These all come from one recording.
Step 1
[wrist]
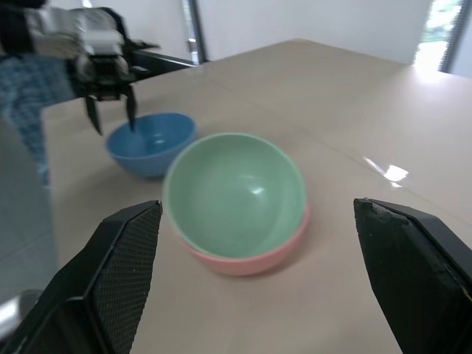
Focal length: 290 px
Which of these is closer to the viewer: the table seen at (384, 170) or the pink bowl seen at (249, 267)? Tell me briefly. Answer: Should be the pink bowl.
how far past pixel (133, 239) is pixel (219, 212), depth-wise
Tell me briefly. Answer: It's 23.8 cm deeper.
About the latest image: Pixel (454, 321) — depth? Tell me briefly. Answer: 5.7 cm.
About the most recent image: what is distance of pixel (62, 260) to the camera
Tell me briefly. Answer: Looks like 32.9 cm.
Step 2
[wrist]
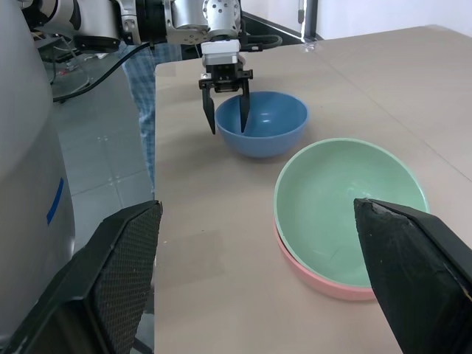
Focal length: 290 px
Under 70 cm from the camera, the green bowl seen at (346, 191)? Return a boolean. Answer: true
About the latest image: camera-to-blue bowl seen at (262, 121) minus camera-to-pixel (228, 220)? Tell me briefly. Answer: Depth difference is 11.0 cm.
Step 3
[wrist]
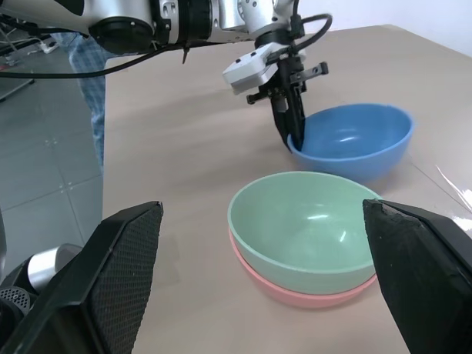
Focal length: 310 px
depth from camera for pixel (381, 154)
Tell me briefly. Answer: 30.4 cm or so.
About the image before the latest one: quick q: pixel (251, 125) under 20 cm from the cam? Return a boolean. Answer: false
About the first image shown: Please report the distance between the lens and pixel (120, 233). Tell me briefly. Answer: 7.1 cm, roughly.
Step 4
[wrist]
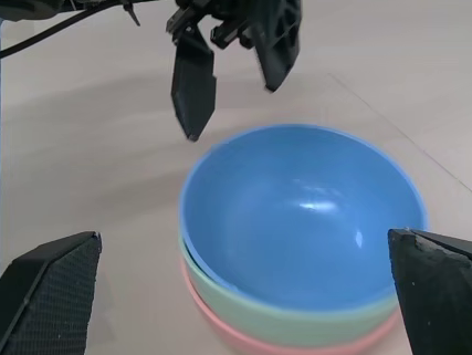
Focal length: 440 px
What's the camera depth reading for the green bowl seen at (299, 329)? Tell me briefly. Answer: Roughly 20.0 cm from the viewpoint.
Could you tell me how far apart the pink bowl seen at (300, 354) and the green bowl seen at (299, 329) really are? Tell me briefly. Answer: The distance is about 2.8 cm.
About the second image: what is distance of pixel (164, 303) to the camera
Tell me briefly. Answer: Looks like 28.0 cm.
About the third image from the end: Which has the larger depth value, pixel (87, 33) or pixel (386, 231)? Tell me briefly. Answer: It would be pixel (87, 33).
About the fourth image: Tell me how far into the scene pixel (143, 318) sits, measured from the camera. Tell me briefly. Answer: About 28.5 cm.
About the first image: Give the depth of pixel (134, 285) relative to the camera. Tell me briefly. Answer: Depth: 7.5 cm.
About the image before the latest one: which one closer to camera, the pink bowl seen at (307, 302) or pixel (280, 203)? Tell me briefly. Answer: That's the pink bowl seen at (307, 302).
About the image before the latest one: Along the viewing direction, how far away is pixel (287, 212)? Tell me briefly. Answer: 30.3 cm, roughly.
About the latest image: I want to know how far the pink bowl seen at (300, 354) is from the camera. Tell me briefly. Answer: Depth: 21.9 cm.
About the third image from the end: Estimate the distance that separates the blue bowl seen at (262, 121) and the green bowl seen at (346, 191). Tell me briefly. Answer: Straight line: 20.4 cm.
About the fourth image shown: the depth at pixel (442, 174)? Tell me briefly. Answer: Looks like 41.5 cm.
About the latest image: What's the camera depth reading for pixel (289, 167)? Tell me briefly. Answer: 29.1 cm from the camera.
